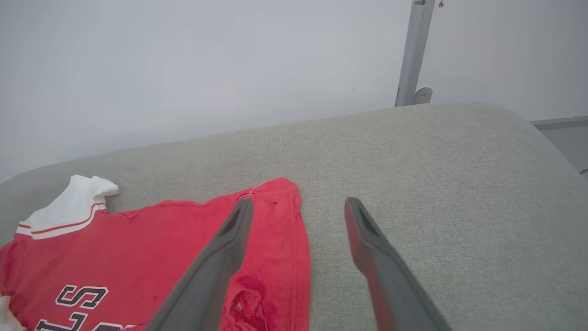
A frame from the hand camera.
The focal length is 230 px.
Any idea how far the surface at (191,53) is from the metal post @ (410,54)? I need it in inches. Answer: 19.2 in
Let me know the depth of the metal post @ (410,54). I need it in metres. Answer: 0.525 m
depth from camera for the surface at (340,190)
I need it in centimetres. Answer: 28.5 cm
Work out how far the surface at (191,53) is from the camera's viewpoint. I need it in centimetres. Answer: 46.8 cm
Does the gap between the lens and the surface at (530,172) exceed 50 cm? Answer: no
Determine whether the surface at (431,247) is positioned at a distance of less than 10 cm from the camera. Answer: no
